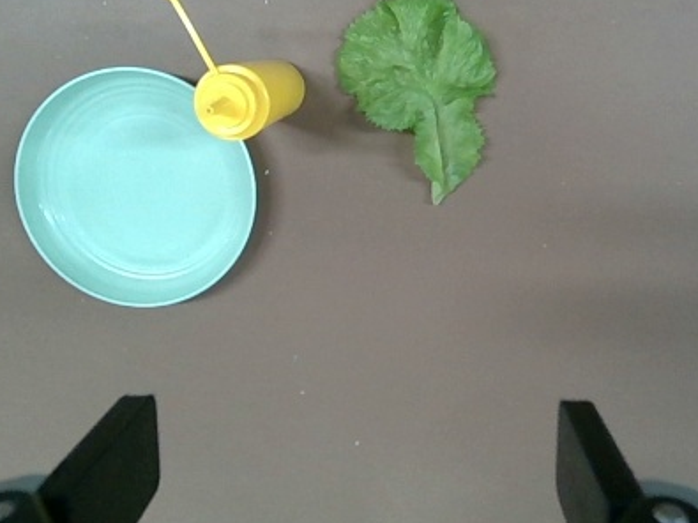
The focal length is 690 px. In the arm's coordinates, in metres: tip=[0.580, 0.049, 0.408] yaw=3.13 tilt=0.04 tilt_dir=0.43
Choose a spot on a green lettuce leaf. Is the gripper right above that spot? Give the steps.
Green lettuce leaf: pixel (414, 62)
Where the gripper would land: (408, 173)
Gap right in the image ≈ 0.006 m
Gap up in the image ≈ 0.091 m
Image right, in the arm's axes = (cos(yaw), sin(yaw)) = (cos(3.13), sin(3.13)) = (-1.000, 0.012)
Image up, in the arm's axes = (-sin(yaw), cos(yaw)) = (-0.012, -1.000)
Move = gap right · image right + gap up · image up = 0.006 · (-1.000, 0.012) + 0.091 · (-0.012, -1.000) = (-0.007, -0.091) m
New position = tip + move = (0.580, 0.049) + (-0.007, -0.091) = (0.573, -0.042) m
Length of the move = √((-0.007)² + (-0.091)²) = 0.091 m
Lined up (within 0.02 m)? 0.091 ≥ 0.02, so no
